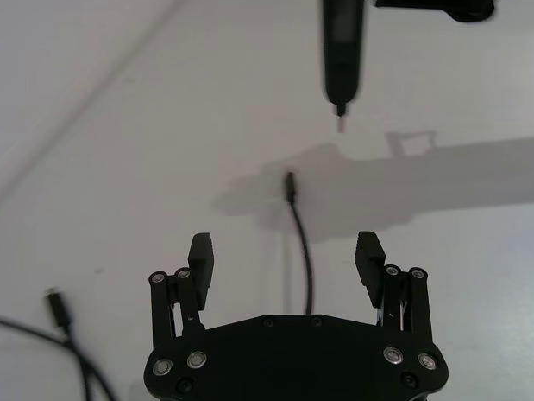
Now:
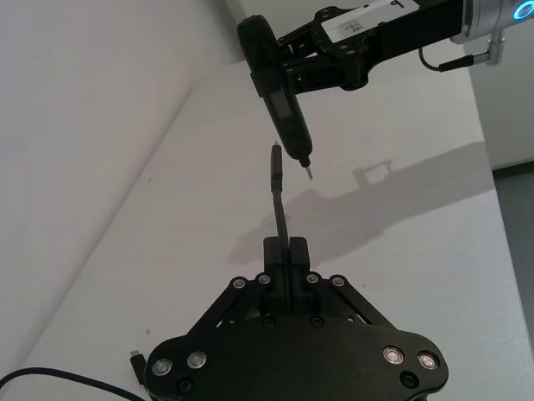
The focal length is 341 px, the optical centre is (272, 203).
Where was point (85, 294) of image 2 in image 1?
[83, 202]
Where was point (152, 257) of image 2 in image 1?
[166, 181]
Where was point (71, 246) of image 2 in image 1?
[77, 144]
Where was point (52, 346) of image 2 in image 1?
[35, 249]
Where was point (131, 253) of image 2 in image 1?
[143, 171]
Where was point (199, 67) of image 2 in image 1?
out of view
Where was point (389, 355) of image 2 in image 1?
on the gripper
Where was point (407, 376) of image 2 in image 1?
on the gripper
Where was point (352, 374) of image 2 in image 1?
on the gripper
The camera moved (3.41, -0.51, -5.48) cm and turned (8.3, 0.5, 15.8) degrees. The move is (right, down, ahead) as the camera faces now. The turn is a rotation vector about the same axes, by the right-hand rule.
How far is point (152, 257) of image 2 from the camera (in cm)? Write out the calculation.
In image 1: (166, 181)
Lens distortion: small
Without the rotation = (166, 181) rotated by (-8.3, -0.5, -15.8) degrees = (167, 260)
Disparity in x = 167 − 152 = 15 px
Pixels from centre = 167 − 272 = -105 px
Depth = (focal length × move right − pixels from centre × move ahead) / disparity = (341 × 3.41 − (-105) × (-5.48)) / 15 = (1162.81 − 575.4) / 15 = 587.41 / 15 = 39.2 cm
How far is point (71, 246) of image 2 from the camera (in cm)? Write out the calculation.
In image 1: (77, 144)
Lens distortion: small
Without the rotation = (77, 144) rotated by (-8.3, -0.5, -15.8) degrees = (72, 249)
Disparity in y = 249 − 246 = 3 px, too small to triangulate
Depth ≈ 44.1 cm
